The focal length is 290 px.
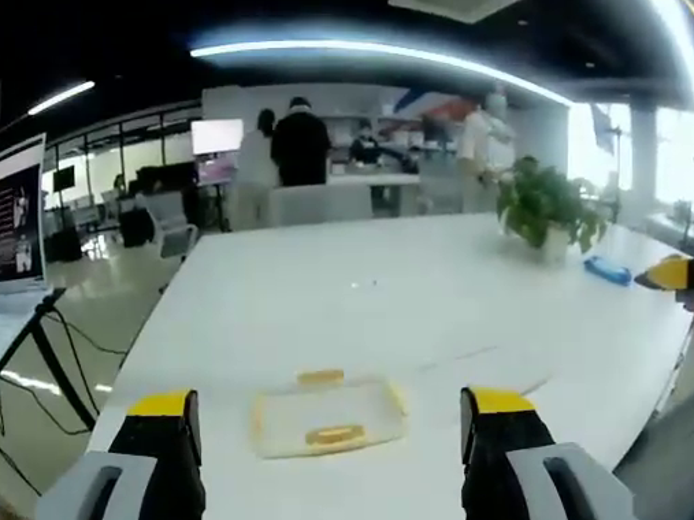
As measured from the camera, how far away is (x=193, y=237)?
75.79 inches

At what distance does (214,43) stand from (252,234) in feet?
9.391

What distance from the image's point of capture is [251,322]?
1.656 ft

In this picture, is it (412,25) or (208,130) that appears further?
(412,25)

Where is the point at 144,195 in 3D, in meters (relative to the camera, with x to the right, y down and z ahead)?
(-2.531, -0.818, 2.937)

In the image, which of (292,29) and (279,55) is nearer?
(292,29)

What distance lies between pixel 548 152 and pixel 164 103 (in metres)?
5.906

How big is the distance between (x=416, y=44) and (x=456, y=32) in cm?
55.0

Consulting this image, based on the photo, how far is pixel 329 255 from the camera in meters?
0.839

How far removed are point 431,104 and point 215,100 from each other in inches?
128.36

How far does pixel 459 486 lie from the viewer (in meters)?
0.206

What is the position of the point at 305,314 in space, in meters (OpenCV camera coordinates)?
(-0.077, 0.102, 0.537)

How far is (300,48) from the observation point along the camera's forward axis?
2.961m

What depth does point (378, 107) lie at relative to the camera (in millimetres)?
3965

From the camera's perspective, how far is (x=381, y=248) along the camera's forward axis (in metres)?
0.896

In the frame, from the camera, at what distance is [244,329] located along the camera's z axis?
1.588ft

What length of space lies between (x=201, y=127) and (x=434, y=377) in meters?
2.468

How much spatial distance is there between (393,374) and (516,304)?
0.338 metres

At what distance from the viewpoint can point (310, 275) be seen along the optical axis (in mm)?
700

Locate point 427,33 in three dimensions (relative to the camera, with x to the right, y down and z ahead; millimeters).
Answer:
(1000, -2649, 2553)

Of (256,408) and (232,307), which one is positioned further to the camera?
(232,307)

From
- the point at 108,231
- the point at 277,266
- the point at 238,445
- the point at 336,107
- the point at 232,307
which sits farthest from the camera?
the point at 336,107

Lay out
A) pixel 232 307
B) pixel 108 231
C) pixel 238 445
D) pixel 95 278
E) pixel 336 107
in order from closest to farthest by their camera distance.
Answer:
pixel 238 445 < pixel 232 307 < pixel 95 278 < pixel 108 231 < pixel 336 107
